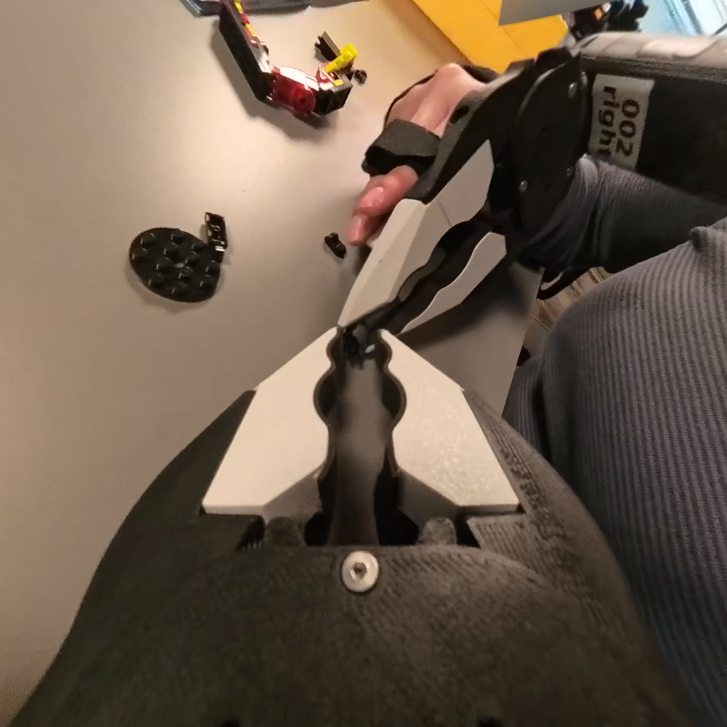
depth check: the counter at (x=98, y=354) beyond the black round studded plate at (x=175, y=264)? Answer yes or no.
No.
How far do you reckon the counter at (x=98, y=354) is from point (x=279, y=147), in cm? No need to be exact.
About 16 cm.
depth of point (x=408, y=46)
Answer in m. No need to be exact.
About 0.36 m.
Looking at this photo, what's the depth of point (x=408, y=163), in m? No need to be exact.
About 0.14 m.
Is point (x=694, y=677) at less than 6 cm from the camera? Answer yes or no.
No.
